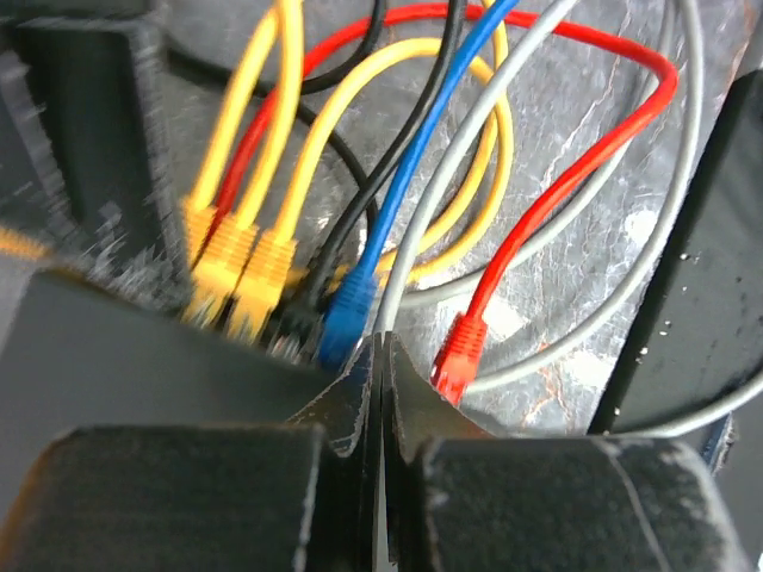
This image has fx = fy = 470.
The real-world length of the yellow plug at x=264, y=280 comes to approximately 1.3 inches.
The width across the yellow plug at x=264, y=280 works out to 0.5 inches.
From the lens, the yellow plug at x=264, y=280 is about 5.7 inches away.
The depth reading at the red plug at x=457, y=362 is 6.6 inches.
